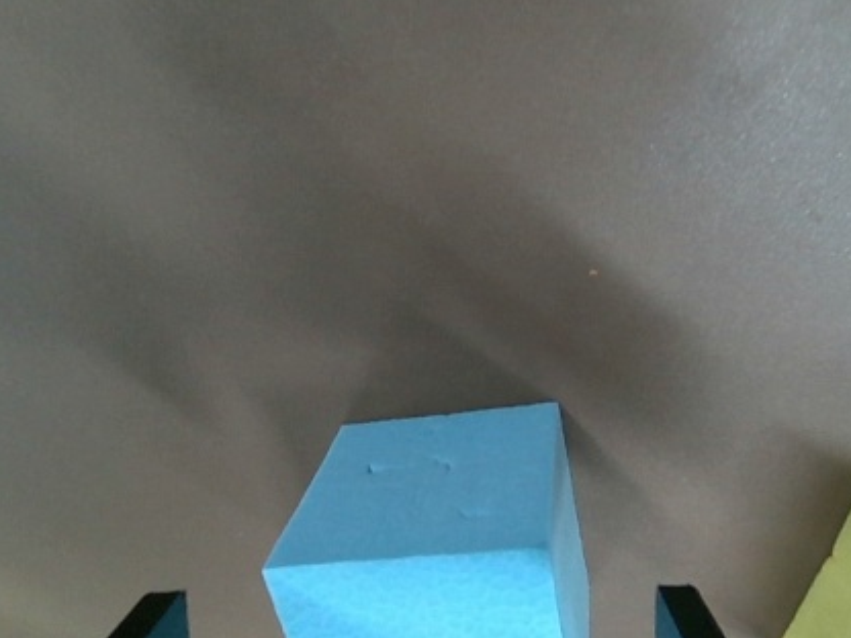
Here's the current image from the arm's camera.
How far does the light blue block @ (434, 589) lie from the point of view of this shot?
It's 15.7 centimetres away.
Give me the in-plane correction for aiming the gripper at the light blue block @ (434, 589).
Go 0.3 centimetres right and 0.6 centimetres up.
